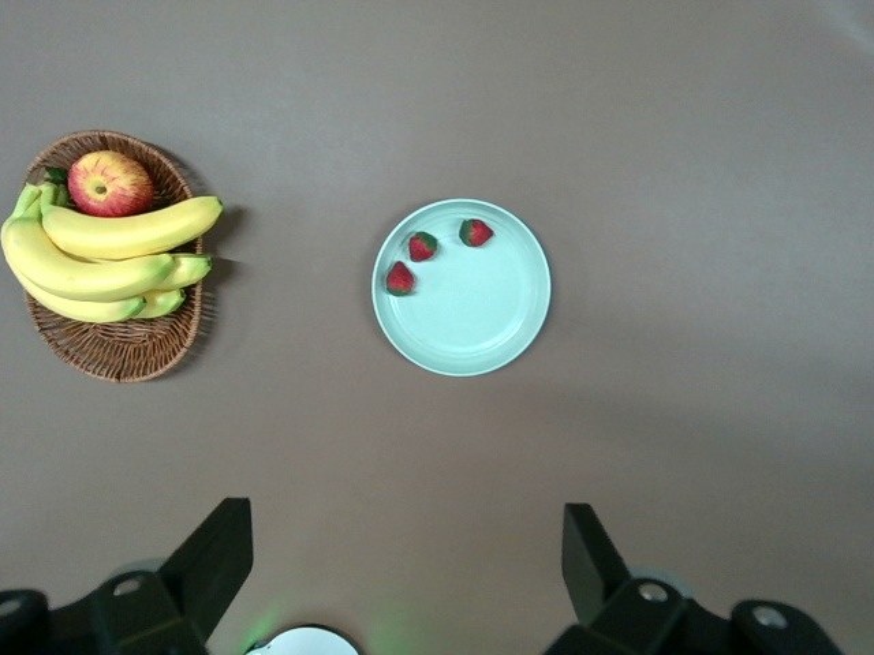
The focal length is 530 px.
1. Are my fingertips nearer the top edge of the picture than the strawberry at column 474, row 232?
No.
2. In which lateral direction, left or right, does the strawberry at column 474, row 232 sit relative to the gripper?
Right.
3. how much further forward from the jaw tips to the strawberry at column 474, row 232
16.5 inches.
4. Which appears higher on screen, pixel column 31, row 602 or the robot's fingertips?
The robot's fingertips.
